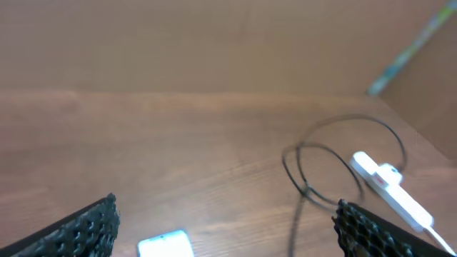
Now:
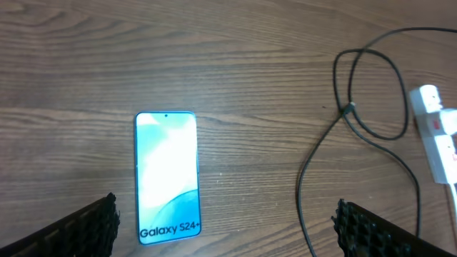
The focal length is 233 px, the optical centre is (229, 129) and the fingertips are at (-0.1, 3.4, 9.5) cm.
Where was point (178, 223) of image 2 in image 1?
out of view
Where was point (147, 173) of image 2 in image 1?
out of view
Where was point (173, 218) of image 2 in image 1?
out of view
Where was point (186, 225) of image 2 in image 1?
out of view
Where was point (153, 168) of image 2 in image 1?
out of view
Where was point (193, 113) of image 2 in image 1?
[184, 231]
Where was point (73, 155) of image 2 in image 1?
out of view
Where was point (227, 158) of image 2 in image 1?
out of view
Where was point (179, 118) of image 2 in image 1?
[174, 237]
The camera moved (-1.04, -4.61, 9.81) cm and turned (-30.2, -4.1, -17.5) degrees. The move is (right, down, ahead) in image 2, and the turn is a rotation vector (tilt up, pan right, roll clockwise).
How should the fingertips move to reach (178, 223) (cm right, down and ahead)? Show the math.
Same point in image 1: out of view, so can't triangulate
Estimated depth ≈ 28.3 cm
Right of the camera = (x - centre x) · depth / focal length = (178 - 229) · 28.3 / 233 = -6.2 cm
Down from the camera = (y - centre y) · depth / focal length = (223 - 129) · 28.3 / 233 = 11.4 cm
Offset = (right, down, depth) - fingertips = (-6.2, 11.4, 28.3) - (-0.1, 3.4, 9.5) = (-6.1, 8.0, 18.8) cm
Would the fingertips close on that exact spot? no
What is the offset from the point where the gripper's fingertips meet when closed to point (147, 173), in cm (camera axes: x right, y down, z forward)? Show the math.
Same point in image 1: out of view, so can't triangulate
Estimated depth ≈ 27.9 cm
Right of the camera = (x - centre x) · depth / focal length = (147 - 229) · 27.9 / 233 = -9.8 cm
Down from the camera = (y - centre y) · depth / focal length = (173 - 129) · 27.9 / 233 = 5.3 cm
Offset = (right, down, depth) - fingertips = (-9.8, 5.3, 27.9) - (-0.1, 3.4, 9.5) = (-9.7, 1.9, 18.4) cm
Would the fingertips close on that exact spot? no
